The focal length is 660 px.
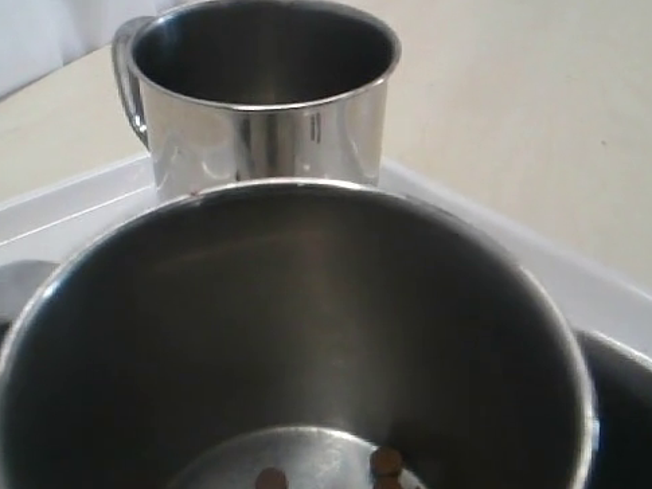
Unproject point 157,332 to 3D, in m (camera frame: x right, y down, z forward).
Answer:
(-0.030, 0.015, 0.116)

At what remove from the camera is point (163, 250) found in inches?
4.36

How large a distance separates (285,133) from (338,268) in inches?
2.65

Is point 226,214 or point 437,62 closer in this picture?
point 226,214

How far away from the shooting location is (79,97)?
1.207 ft

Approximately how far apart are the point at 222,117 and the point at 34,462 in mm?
107

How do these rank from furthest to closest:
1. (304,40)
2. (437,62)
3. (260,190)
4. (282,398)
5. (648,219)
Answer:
1. (437,62)
2. (648,219)
3. (304,40)
4. (282,398)
5. (260,190)

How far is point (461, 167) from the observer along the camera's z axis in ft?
0.98

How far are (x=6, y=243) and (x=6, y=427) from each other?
0.19 m

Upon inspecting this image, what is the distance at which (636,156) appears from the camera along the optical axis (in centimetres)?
30.2

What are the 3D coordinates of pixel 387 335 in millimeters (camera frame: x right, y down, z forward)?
(11, 17, 124)

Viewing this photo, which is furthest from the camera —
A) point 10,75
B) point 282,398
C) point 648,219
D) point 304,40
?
point 10,75

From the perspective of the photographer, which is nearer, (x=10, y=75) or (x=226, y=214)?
(x=226, y=214)

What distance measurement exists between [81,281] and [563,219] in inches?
8.22

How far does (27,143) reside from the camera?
0.32 meters

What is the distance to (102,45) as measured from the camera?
1.420ft

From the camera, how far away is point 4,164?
307 millimetres

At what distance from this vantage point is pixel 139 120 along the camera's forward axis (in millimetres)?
244

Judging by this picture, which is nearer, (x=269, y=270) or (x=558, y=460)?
(x=558, y=460)

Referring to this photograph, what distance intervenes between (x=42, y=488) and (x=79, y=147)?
0.26 m

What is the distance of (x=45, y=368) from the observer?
96 millimetres

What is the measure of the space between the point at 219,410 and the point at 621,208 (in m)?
0.20

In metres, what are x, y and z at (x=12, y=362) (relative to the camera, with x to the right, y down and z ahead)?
(-0.043, 0.016, 0.090)
